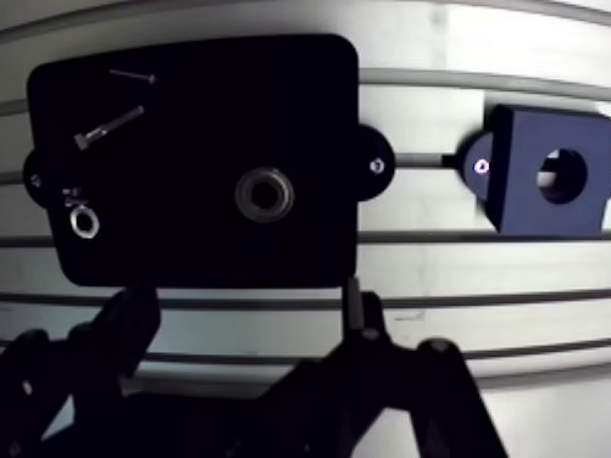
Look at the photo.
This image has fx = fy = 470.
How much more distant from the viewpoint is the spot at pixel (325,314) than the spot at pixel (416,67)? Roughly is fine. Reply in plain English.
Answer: The gap is 7 centimeters.
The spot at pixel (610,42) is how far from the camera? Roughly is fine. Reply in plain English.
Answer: 23 centimeters or so.
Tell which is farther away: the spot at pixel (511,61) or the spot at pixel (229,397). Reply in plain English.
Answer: Farther: the spot at pixel (229,397)
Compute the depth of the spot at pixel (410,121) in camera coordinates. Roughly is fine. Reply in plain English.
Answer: 26 centimeters from the camera.
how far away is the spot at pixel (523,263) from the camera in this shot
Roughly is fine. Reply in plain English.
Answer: The camera is 30 centimeters from the spot at pixel (523,263).
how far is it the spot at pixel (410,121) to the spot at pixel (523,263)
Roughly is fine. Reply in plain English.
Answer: That's roughly 13 centimeters.
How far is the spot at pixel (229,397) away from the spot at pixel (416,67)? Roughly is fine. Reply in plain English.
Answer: Close to 28 centimeters.
